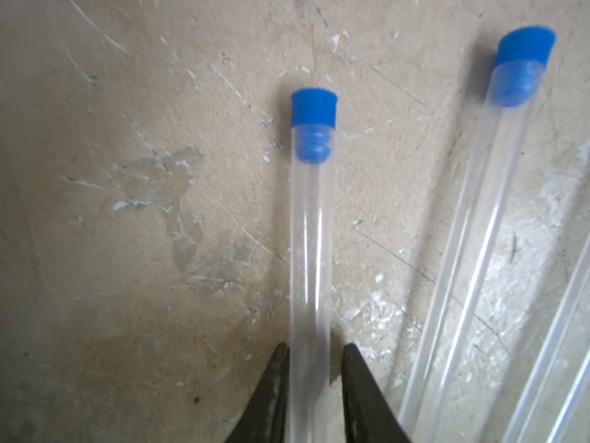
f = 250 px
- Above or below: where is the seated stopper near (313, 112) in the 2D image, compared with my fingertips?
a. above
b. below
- a. above
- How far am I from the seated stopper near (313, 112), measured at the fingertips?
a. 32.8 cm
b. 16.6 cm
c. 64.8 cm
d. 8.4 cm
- d. 8.4 cm
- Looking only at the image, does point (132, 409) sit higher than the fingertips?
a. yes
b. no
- b. no
